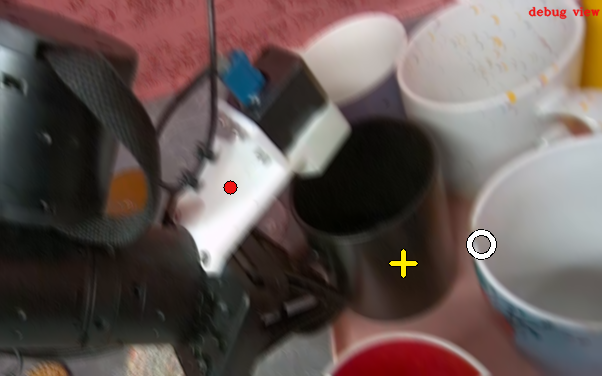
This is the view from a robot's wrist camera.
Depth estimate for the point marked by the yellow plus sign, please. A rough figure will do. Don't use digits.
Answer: ten inches
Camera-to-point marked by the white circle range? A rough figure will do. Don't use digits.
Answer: eight inches
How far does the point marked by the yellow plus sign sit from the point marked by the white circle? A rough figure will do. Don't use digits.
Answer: two inches
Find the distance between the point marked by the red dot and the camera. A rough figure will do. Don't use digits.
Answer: eight inches
